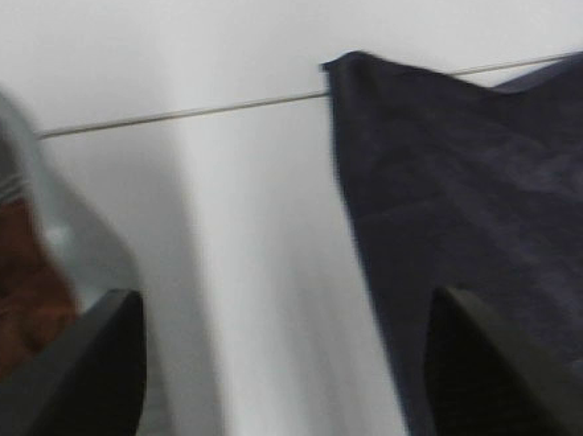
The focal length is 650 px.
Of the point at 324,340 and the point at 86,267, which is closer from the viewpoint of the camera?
the point at 86,267

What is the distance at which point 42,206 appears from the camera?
199 millimetres

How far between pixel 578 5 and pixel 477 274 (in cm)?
21.1

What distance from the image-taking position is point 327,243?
41.8cm

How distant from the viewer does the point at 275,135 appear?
43.5 cm

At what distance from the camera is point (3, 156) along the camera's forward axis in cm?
29.6

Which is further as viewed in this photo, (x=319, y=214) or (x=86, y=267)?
(x=319, y=214)

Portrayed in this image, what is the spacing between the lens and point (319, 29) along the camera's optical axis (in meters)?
0.454

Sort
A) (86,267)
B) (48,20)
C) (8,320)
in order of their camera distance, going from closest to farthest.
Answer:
1. (86,267)
2. (8,320)
3. (48,20)

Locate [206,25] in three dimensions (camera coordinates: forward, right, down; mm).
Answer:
(453, -60, -136)

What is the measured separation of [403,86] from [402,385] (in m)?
0.191

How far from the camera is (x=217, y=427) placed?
0.393 metres

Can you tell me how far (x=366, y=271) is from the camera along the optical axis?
41.4 cm

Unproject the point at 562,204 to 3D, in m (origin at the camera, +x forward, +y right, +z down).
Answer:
(0.424, 0.174, -0.009)

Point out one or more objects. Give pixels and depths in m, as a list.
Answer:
- grey basket [24, 152]: 0.209 m

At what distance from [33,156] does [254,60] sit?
0.860 ft

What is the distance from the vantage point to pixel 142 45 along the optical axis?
44.7 cm

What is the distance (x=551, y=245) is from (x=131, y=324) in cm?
36.2
